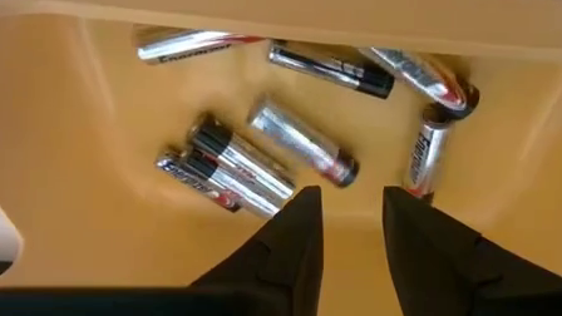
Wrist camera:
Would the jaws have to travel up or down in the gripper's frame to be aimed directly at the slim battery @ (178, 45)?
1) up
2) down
1)
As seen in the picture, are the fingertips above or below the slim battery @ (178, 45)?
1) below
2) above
1)
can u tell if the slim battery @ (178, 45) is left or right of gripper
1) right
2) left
2)
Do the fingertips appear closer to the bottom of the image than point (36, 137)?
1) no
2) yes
2)
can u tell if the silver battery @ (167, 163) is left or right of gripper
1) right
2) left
2)
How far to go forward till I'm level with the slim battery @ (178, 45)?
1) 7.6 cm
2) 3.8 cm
2)
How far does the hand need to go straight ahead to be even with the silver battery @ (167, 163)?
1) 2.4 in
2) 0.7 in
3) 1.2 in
1)
